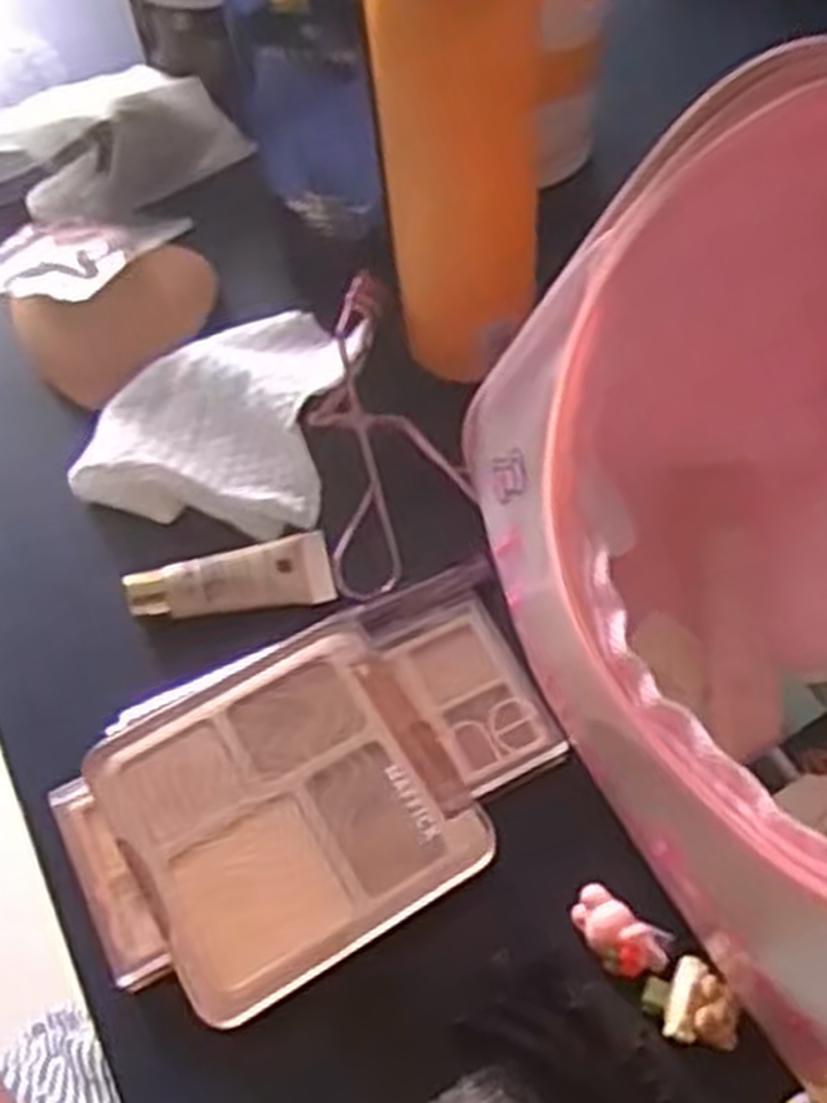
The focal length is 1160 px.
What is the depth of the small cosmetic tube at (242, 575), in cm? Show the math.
Opposite edges: (128, 607), (331, 563)
Real size: about 6.2 cm
Size in the image = sqrt((331 - 128)^2 + (607 - 563)^2) = 208 px
Depth = focal length * real size / size in the image = 1160 * 6.2 / 208 = 34.6 cm
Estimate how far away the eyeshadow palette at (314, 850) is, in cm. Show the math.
Opposite edges: (144, 894), (426, 721)
Real size: about 8.5 cm
Size in the image = sqrt((426 - 144)^2 + (894 - 721)^2) = 331 px
Depth = focal length * real size / size in the image = 1160 * 8.5 / 331 = 29.8 cm
